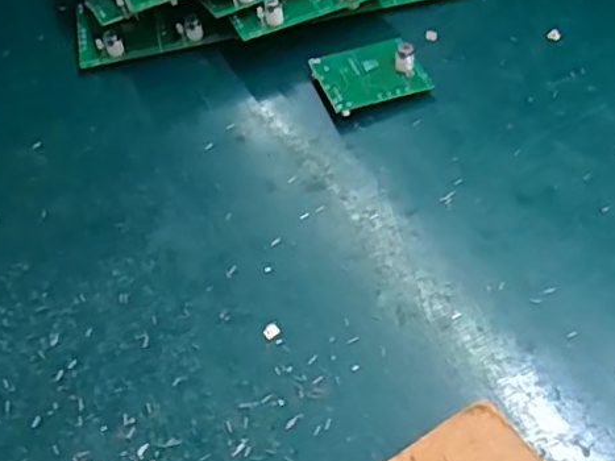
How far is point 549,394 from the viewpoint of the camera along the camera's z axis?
295mm

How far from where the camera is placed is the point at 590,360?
0.991ft

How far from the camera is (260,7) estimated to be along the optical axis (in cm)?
41.4

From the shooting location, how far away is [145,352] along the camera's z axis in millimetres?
325

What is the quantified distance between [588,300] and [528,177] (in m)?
0.07

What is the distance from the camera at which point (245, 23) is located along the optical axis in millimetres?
420

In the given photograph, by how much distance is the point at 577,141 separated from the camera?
0.37m

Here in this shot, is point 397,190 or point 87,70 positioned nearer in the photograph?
point 397,190

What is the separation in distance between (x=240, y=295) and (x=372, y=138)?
11.1 cm

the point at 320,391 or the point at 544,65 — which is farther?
the point at 544,65

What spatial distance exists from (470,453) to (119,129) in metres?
0.25

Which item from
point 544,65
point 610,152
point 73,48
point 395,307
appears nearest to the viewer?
point 395,307

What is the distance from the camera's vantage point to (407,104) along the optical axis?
0.40 meters

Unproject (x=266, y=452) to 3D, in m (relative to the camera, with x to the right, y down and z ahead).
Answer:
(-0.015, 0.083, 0.293)

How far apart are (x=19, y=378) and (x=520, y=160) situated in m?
0.24

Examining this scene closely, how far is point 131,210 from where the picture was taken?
1.227ft

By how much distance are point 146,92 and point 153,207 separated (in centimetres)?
8.6

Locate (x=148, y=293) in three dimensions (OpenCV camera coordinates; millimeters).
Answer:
(-70, 27, 344)

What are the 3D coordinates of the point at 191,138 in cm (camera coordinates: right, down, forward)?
(-5.9, -4.7, 40.1)

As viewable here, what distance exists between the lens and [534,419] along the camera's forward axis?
0.950 ft

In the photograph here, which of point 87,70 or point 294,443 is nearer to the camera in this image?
point 294,443

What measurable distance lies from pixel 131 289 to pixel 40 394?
5.8 cm

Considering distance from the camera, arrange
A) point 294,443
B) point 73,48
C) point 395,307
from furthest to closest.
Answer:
1. point 73,48
2. point 395,307
3. point 294,443
